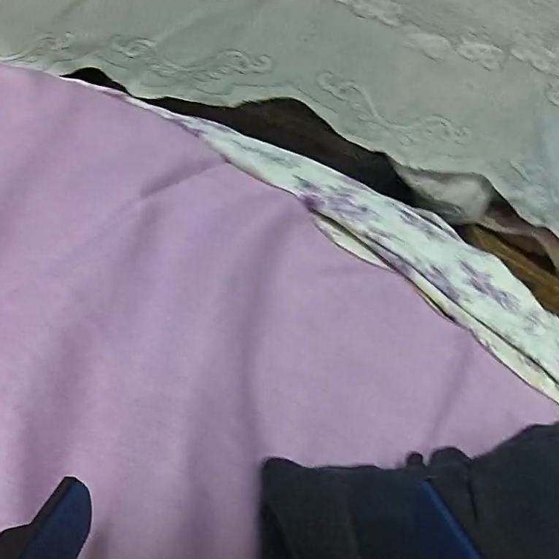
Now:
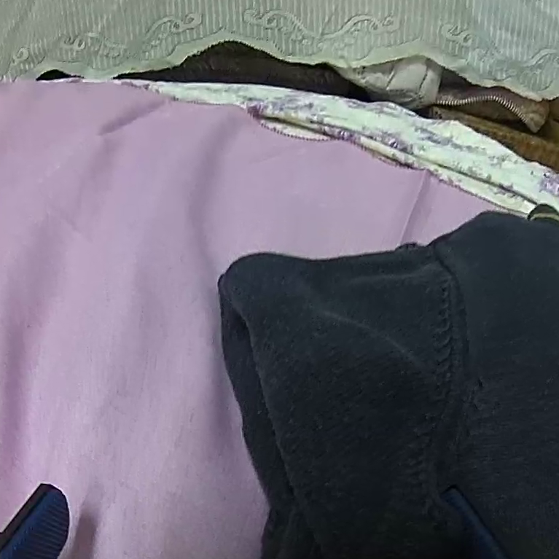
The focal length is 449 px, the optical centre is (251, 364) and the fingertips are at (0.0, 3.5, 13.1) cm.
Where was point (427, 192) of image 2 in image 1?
[467, 360]
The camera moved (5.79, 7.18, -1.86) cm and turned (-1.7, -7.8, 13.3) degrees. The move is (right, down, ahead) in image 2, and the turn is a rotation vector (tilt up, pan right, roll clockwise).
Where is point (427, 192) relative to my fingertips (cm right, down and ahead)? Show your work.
Same point in image 1: (467, 360)
Lens distortion: significant, but it mostly cancels in the depth
With the camera's turn undone = (467, 360) rotated by (1.7, 7.8, -13.3) degrees = (539, 285)
Shift in x = 539 - 427 = 112 px
Pixels from centre = 539 - 251 = 288 px
Depth = (focal length * move right - pixels from centre * move ahead) / shift = (449 * 5.79 - 288 * (-1.86)) / 112 = (2599.71 - (-535.68)) / 112 = 3135.39 / 112 = 28.0 cm
Right of the camera ~ 12.3 cm
Down from the camera ~ -12.1 cm
Offset = (right, down, depth) - fingertips = (12.3, -12.1, 28.0) - (0.0, 3.5, 13.1) = (12.3, -15.6, 14.9) cm
Between the fingers? no
